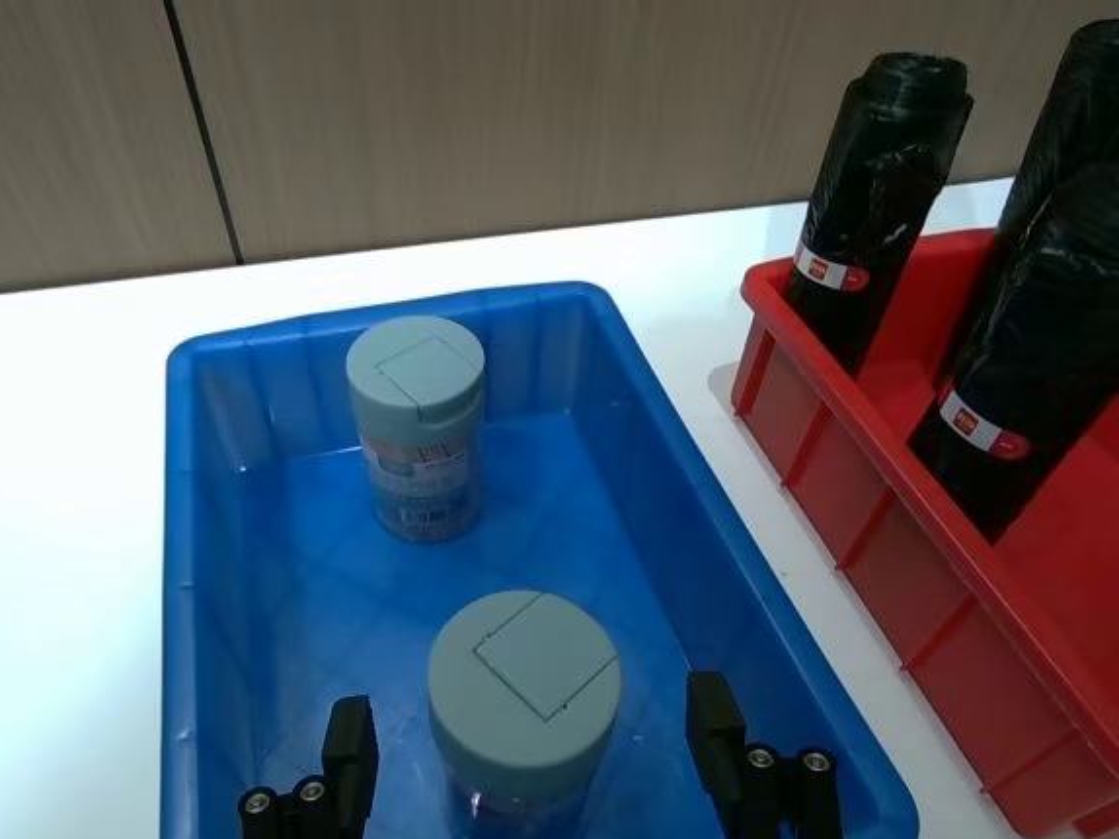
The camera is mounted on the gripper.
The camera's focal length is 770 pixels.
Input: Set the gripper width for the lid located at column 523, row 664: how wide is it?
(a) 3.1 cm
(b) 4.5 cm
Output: b
